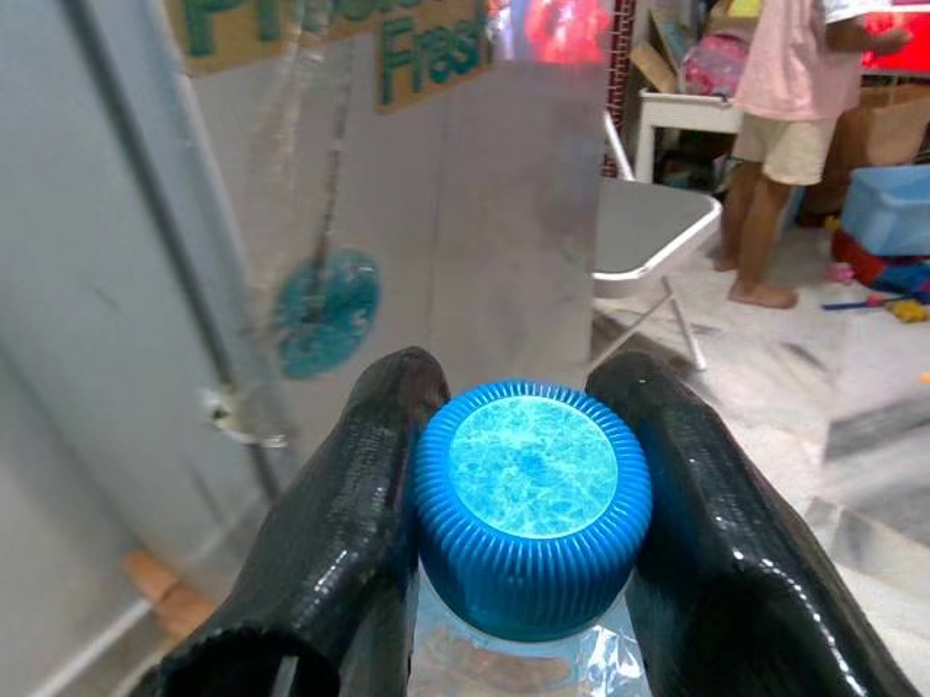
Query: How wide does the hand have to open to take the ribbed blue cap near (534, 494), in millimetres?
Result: The ribbed blue cap near (534, 494) measures 26 mm across.
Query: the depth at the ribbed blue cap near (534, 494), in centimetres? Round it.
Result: In camera coordinates, the ribbed blue cap near (534, 494) has a depth of 7 cm.
